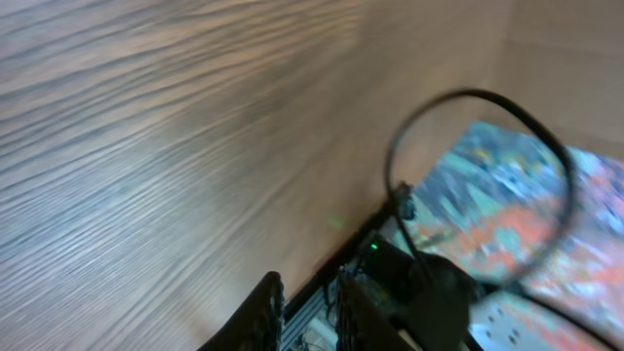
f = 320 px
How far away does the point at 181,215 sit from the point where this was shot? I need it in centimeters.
23.9 cm or so.
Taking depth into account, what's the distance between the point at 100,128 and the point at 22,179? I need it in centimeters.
My estimate is 4.3 cm.
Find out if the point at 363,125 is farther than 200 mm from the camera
Yes
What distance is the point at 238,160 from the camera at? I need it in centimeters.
Depth: 25.9 cm.
